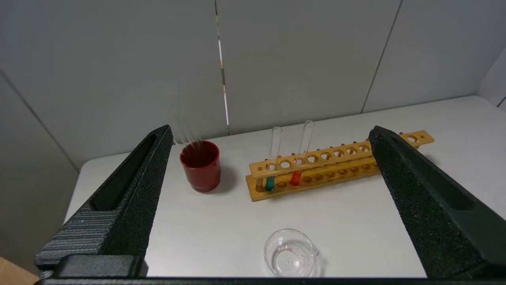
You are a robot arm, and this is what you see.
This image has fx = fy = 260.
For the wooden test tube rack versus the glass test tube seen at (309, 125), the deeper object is the wooden test tube rack.
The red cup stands 81 mm high.
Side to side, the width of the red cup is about 73 mm.
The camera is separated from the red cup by 579 mm.
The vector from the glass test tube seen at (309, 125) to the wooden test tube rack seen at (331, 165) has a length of 174 mm.
